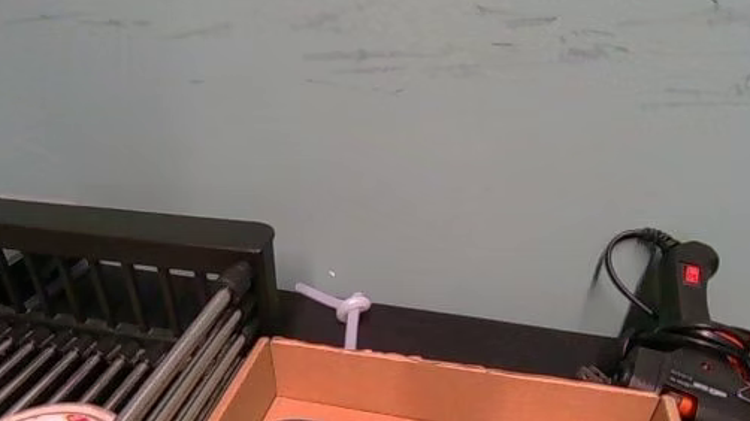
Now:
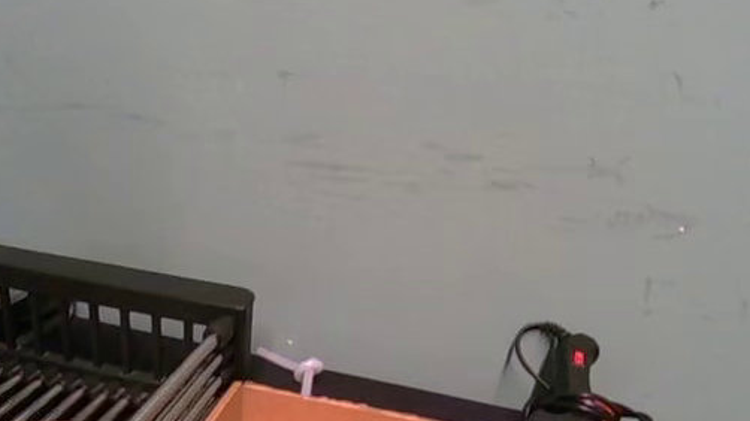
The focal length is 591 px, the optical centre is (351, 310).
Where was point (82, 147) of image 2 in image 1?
[66, 67]
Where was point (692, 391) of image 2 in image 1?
out of view
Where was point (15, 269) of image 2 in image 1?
[6, 226]
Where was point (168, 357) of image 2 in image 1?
[184, 312]
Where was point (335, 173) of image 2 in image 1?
[362, 64]
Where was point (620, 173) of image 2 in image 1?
out of view
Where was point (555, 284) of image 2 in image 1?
[657, 179]
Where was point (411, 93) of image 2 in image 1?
out of view
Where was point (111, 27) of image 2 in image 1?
out of view
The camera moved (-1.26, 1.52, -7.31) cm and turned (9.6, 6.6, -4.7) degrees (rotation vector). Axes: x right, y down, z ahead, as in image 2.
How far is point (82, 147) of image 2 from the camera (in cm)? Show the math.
In image 1: (66, 67)
Lens distortion: small
Corrected for the turn = (66, 67) rotated by (-9.6, -6.6, 4.7) degrees = (14, 140)
Shift in x = 14 - 82 = -68 px
Pixels from centre = 14 - 351 = -337 px
Depth = (focal length × move right - pixels from centre × move ahead) / shift = (591 × (-1.26) - (-337) × (-7.31)) / (-68) = (-744.66 - 2463.47) / (-68) = -3208.13 / (-68) = 47.2 cm
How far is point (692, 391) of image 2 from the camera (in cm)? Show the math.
In image 1: out of view, so can't triangulate
Depth by eye ≈ 42.4 cm
